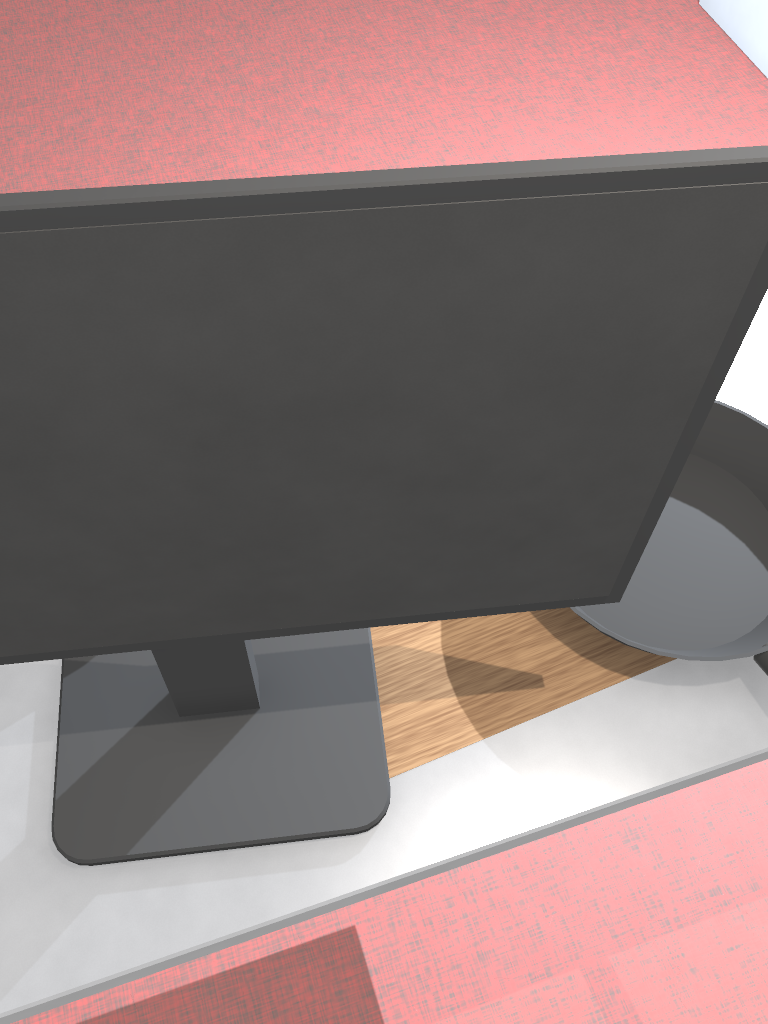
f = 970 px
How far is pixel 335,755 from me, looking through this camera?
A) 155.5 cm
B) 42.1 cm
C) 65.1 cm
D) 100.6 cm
C) 65.1 cm
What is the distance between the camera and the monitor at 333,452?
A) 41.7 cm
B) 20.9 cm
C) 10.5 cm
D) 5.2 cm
A) 41.7 cm
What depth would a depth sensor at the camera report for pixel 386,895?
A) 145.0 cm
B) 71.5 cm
A) 145.0 cm
